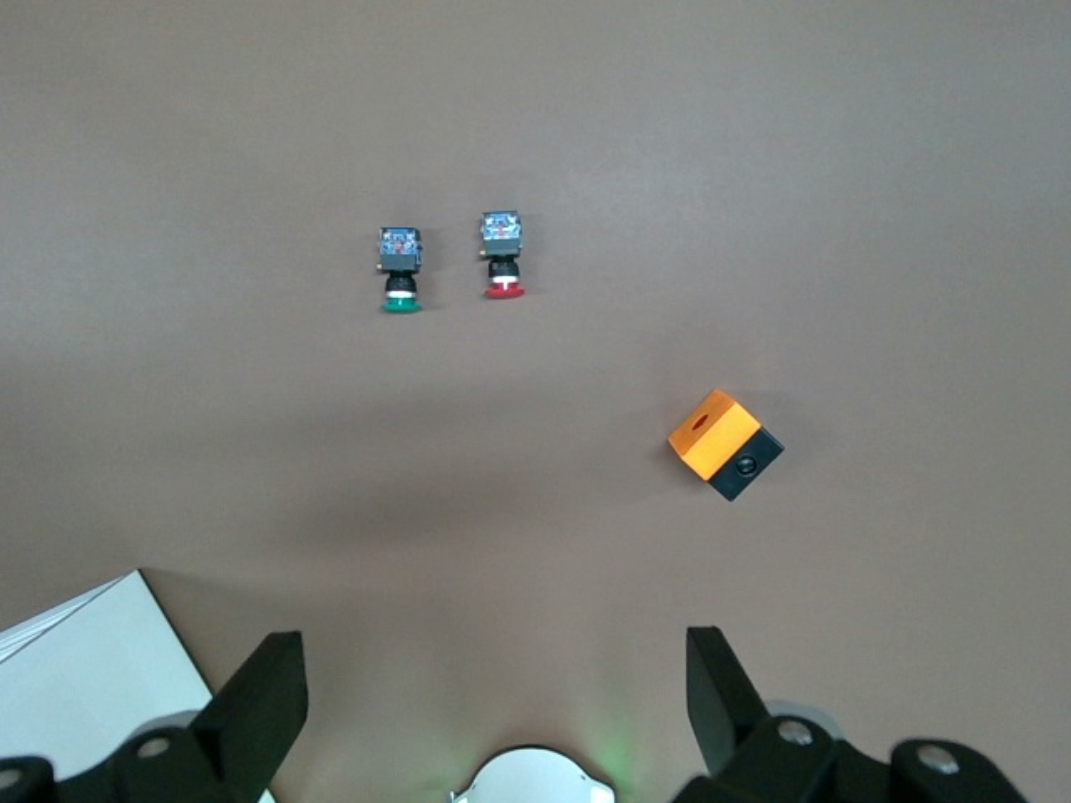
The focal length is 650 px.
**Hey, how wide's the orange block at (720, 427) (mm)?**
Somewhere near 73 millimetres.

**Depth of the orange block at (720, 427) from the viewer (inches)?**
About 23.3 inches.

